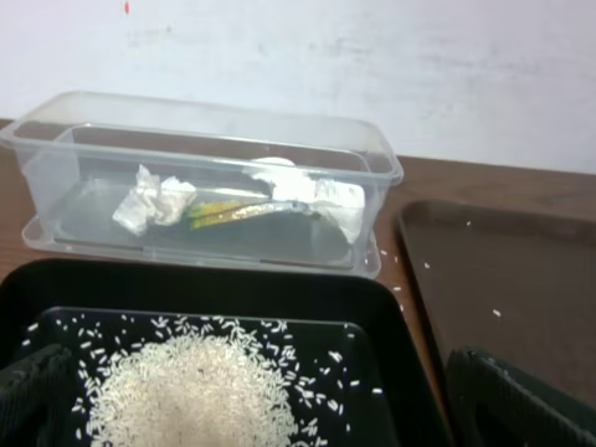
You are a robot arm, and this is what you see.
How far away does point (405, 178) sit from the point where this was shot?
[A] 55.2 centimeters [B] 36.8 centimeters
A
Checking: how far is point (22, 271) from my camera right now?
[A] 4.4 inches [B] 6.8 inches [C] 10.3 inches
C
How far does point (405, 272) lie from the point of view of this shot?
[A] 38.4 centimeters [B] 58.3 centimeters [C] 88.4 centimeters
A
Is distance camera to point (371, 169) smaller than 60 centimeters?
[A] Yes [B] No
A
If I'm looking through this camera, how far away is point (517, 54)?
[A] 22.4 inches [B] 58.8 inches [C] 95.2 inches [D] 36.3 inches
A
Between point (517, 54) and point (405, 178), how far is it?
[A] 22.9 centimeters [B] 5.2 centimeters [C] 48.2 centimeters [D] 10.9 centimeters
A
